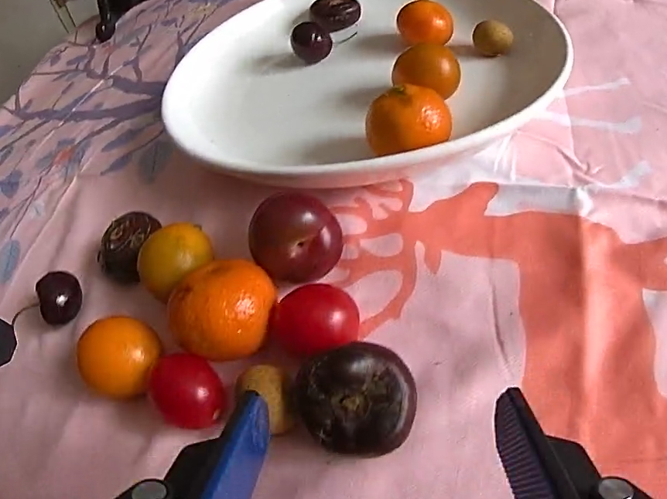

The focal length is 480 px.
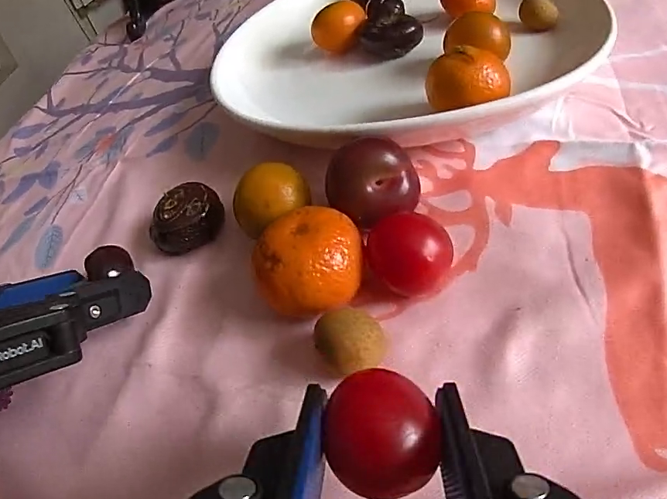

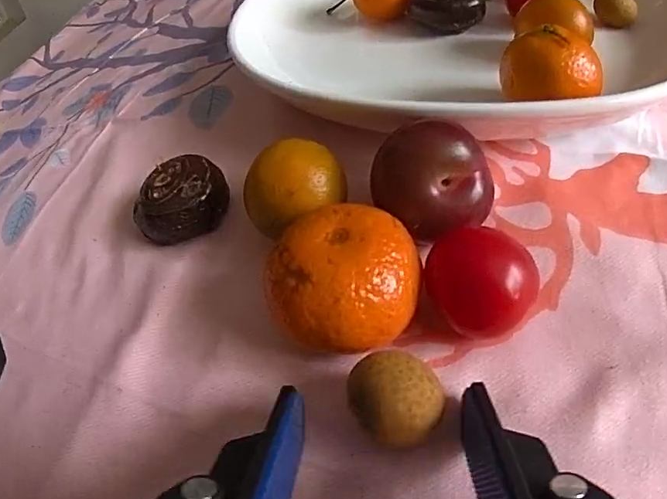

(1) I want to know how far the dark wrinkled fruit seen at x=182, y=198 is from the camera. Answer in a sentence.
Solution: I'd say 17 centimeters.
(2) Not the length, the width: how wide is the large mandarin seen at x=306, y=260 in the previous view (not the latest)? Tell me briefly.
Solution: Around 4 centimeters across.
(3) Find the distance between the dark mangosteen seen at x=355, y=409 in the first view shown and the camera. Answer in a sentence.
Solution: That's 15 centimeters.
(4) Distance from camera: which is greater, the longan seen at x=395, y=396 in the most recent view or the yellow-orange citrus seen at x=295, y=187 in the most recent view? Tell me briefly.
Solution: Farther: the yellow-orange citrus
